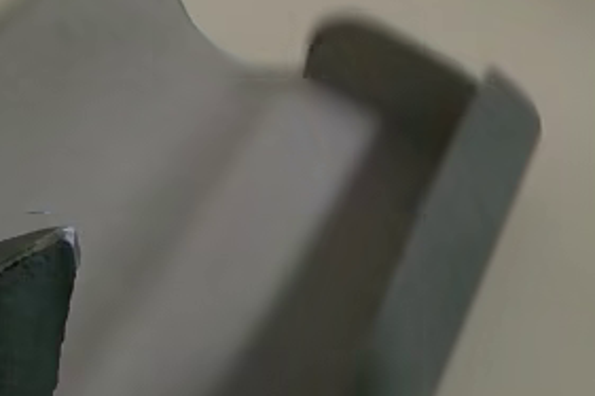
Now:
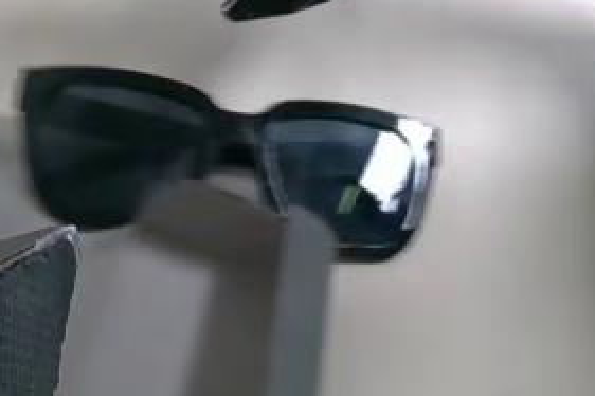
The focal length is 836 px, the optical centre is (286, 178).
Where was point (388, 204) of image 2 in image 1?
out of view
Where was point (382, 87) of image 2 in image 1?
out of view
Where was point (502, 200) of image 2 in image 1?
out of view
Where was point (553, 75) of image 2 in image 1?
out of view
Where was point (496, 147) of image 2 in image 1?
out of view
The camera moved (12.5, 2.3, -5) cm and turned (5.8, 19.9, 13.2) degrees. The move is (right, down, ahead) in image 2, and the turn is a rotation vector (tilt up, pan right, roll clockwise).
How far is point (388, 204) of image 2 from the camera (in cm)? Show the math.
Same point in image 1: out of view, so can't triangulate
Depth by eye ~ 28.0 cm
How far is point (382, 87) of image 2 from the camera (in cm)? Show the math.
Same point in image 1: out of view, so can't triangulate
Depth by eye ~ 34.2 cm
